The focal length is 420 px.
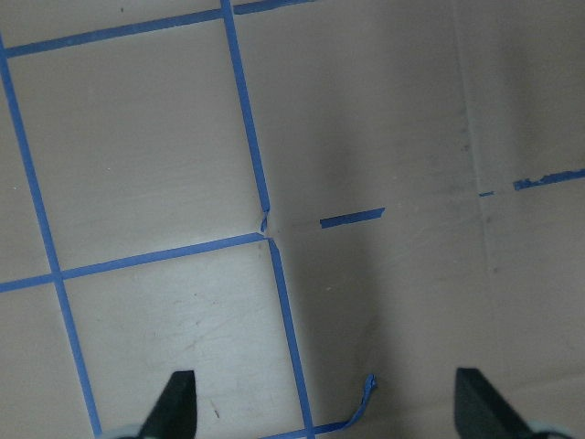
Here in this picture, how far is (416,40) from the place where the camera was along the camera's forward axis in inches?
18.07

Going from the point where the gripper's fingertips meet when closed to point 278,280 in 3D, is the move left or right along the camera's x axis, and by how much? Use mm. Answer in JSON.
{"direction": "left", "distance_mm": 33}

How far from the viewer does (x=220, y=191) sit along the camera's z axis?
1.540 ft

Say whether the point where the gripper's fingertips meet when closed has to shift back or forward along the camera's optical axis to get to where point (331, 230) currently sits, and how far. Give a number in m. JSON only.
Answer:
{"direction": "forward", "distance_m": 0.319}

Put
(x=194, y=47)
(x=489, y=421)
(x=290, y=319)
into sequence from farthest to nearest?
(x=290, y=319), (x=194, y=47), (x=489, y=421)

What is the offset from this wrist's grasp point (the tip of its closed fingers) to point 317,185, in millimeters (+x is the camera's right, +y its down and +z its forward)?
(12, -96, 313)

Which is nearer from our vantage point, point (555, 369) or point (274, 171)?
point (274, 171)

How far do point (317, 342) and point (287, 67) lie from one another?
31.2cm

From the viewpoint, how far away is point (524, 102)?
471 mm

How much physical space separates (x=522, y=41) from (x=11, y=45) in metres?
0.55

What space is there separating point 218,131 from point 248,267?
15.5 centimetres

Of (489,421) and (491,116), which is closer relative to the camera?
(489,421)

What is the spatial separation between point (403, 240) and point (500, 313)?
5.81 inches

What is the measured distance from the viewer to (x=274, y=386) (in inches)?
19.55

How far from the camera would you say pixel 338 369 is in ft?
1.63

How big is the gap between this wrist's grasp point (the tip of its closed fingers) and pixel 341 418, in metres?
0.39

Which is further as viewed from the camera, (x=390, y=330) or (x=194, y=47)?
(x=390, y=330)

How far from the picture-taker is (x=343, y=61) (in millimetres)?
459

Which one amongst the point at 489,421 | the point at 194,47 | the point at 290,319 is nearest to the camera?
the point at 489,421

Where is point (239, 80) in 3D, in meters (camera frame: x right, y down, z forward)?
(-0.061, -0.150, 0.457)

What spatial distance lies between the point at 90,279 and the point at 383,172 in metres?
0.35

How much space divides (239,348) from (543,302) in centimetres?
36.1

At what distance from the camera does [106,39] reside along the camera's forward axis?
1.465 feet

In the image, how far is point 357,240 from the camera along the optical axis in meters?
0.48

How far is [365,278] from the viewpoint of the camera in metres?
0.49

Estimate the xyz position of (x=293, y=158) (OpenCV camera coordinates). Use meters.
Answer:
(-0.003, -0.067, 0.469)

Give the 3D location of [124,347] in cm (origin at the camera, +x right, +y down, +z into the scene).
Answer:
(-19.7, 14.8, 48.4)
